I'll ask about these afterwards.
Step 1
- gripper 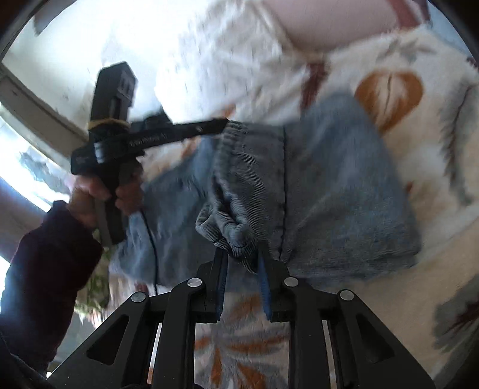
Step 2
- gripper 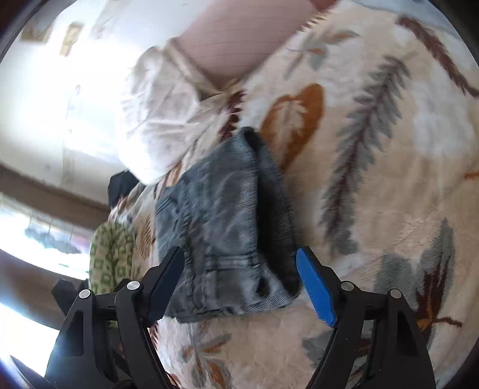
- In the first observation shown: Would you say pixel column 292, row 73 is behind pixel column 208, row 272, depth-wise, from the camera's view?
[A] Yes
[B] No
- [A] Yes
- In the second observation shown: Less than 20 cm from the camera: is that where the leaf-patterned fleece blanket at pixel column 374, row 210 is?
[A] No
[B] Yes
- [B] Yes
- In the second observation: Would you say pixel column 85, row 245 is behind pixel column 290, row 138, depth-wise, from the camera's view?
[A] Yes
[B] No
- [A] Yes
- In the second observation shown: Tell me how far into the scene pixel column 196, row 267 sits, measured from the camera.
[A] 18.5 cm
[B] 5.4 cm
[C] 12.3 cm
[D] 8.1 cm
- [A] 18.5 cm
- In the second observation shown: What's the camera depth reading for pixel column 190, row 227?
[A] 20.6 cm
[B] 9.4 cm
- [A] 20.6 cm
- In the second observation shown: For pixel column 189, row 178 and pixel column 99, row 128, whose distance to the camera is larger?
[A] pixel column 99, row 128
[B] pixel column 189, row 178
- [A] pixel column 99, row 128
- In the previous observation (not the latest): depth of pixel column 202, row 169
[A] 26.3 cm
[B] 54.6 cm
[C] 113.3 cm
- [A] 26.3 cm
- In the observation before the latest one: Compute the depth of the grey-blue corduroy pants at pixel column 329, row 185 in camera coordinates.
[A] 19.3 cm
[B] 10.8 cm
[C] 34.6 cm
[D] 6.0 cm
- [B] 10.8 cm
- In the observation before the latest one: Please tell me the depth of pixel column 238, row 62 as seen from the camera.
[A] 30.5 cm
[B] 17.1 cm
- [A] 30.5 cm
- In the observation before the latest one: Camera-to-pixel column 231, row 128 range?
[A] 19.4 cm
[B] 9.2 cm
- [A] 19.4 cm
